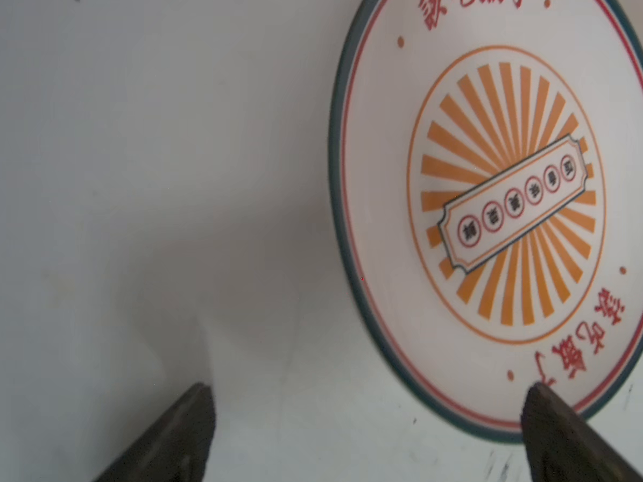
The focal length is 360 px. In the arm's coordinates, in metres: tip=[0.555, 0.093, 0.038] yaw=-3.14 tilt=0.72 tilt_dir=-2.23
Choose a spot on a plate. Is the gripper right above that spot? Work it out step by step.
Plate: pixel (502, 179)
Spot straight below the gripper: (327, 372)
Error right in the picture ~ 0.073 m
Error up in the picture ~ 0.060 m
Picture right, in the arm's axes = (cos(yaw), sin(yaw)) = (cos(-3.14), sin(-3.14)) = (-1.000, -0.002)
Picture up, in the arm's axes = (-sin(yaw), cos(yaw)) = (0.002, -1.000)
Move = error right * picture right + error up * picture up = 0.073 * (-1.000, -0.002) + 0.060 * (0.002, -1.000) = (-0.073, -0.060) m
Target = tip + move = (0.555, 0.093) + (-0.073, -0.060) = (0.482, 0.033) m
Distance to move = sqrt((-0.073)**2 + (-0.060)**2) = 0.094 m
Lined up (within 0.02 m)? 0.094 >= 0.02, so no
